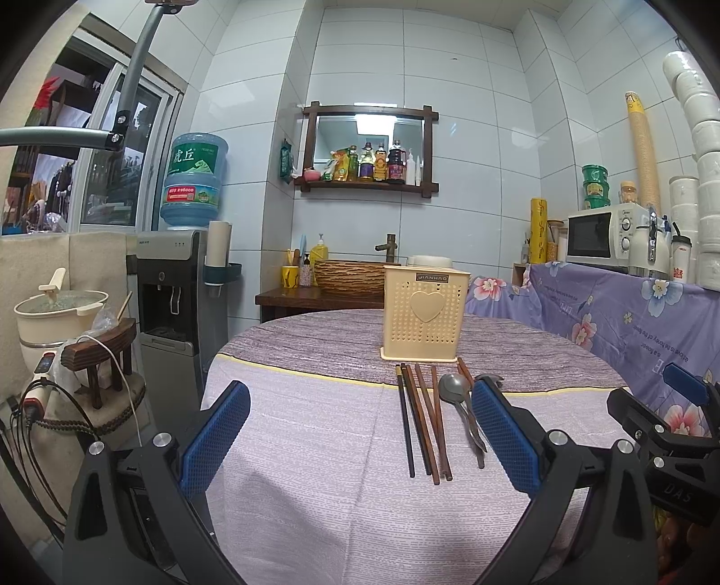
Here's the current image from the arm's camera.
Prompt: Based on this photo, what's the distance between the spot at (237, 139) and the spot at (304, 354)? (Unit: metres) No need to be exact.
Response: approx 1.11 meters

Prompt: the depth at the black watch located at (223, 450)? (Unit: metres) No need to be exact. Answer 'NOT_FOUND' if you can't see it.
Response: NOT_FOUND

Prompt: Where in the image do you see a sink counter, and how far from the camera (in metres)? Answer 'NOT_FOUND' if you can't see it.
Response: (315, 297), 1.07 meters

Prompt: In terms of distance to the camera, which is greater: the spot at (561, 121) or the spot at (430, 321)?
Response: It would be the spot at (561, 121).

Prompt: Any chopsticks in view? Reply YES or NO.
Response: YES

